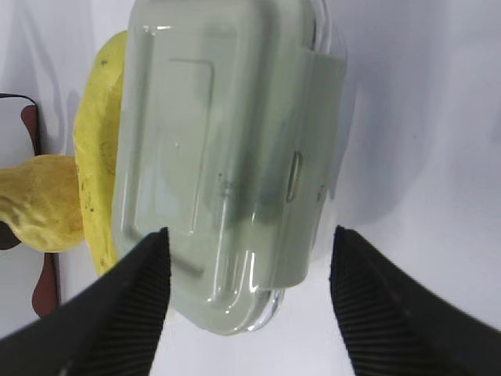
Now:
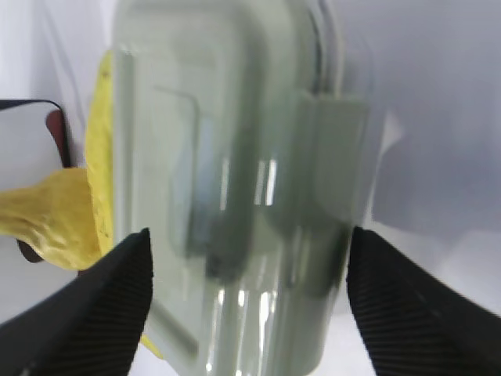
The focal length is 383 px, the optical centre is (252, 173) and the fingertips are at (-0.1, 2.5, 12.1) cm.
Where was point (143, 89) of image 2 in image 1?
[160, 62]
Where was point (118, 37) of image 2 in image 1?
[138, 18]
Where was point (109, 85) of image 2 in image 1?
[109, 69]
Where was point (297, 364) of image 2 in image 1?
[288, 271]
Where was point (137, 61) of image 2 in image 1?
[155, 38]
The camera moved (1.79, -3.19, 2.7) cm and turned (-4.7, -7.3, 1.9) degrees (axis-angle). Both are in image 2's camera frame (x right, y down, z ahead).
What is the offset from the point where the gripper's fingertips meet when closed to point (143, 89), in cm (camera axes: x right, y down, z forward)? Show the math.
Same point in image 1: (160, 62)
Lens distortion: small
Without the rotation = (160, 62) rotated by (4.7, 7.3, -1.9) degrees = (204, 32)
Shift in x = 204 - 143 = 61 px
Pixels from centre = 204 - 252 = -48 px
Depth = (focal length × move right - pixels from centre × move ahead) / shift = (383 × 1.79 - (-48) × 2.7) / 61 = (685.57 - (-129.6)) / 61 = 815.17 / 61 = 13.4 cm
Right of the camera = (x - centre x) × depth / focal length = (143 - 252) × 13.4 / 383 = -3.8 cm
Down from the camera = (y - centre y) × depth / focal length = (89 - 173) × 13.4 / 383 = -2.9 cm
From the fingertips = (right, down, depth) - fingertips = (-3.8, -2.9, 13.4) - (-0.1, 2.5, 12.1) = (-3.7, -5.4, 1.3) cm
Would closing now pinch that exact spot? no
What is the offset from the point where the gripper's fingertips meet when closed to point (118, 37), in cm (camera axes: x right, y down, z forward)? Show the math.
Same point in image 1: (138, 18)
Lens distortion: small
Without the rotation = (138, 18) rotated by (4.7, 7.3, -1.9) degrees = (181, -11)
Shift in x = 181 - 118 = 63 px
Pixels from centre = 181 - 252 = -71 px
Depth = (focal length × move right - pixels from centre × move ahead) / shift = (383 × 1.79 - (-71) × 2.7) / 63 = (685.57 - (-191.7)) / 63 = 877.27 / 63 = 13.9 cm
Right of the camera = (x - centre x) × depth / focal length = (118 - 252) × 13.9 / 383 = -4.9 cm
Down from the camera = (y - centre y) × depth / focal length = (37 - 173) × 13.9 / 383 = -4.9 cm
From the fingertips = (right, down, depth) - fingertips = (-4.9, -4.9, 13.9) - (-0.1, 2.5, 12.1) = (-4.8, -7.4, 1.8) cm
Would closing now pinch that exact spot? no
